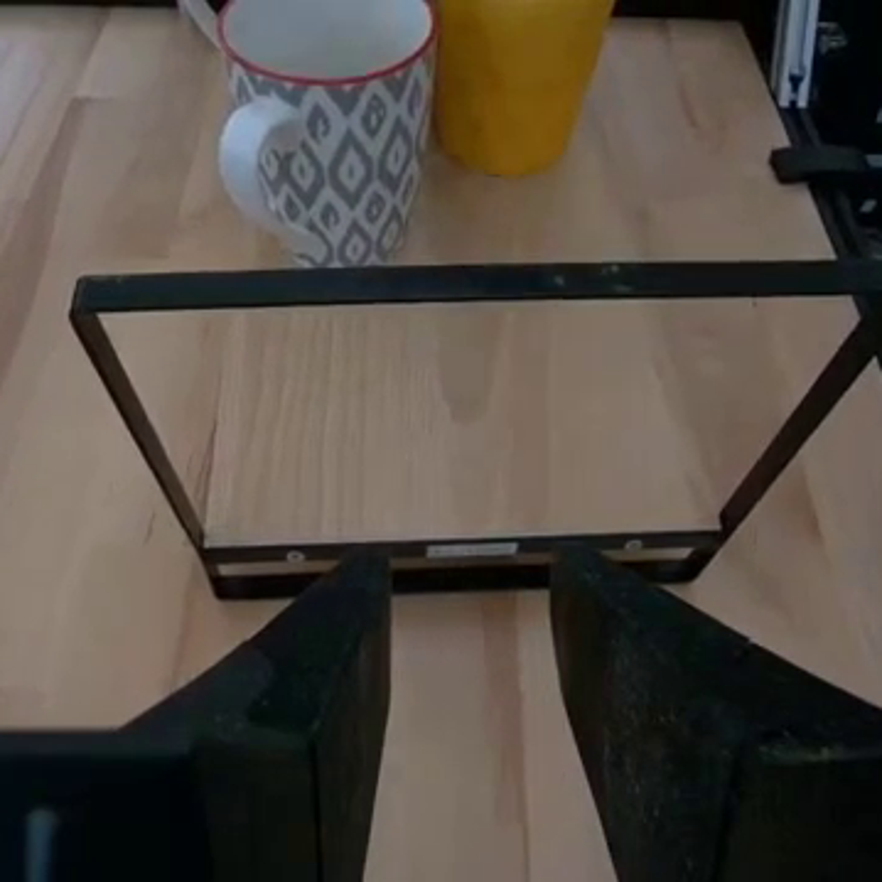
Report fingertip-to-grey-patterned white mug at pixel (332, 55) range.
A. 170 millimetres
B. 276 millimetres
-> B.
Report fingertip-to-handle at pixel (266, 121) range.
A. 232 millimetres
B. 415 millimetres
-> A.
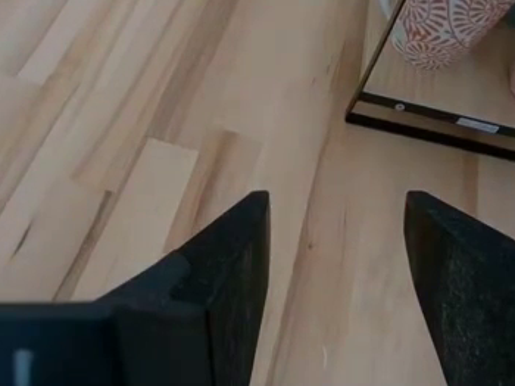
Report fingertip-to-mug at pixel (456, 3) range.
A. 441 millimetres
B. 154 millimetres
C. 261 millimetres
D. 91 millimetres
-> C.
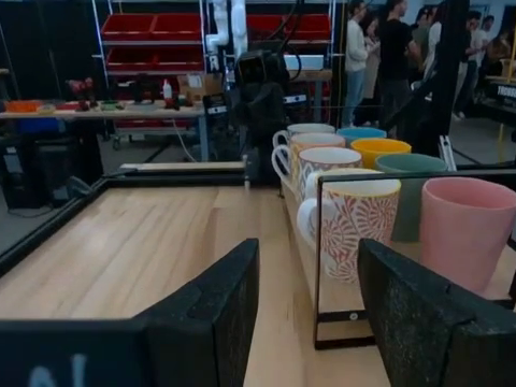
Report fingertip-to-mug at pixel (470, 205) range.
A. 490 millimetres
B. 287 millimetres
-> B.
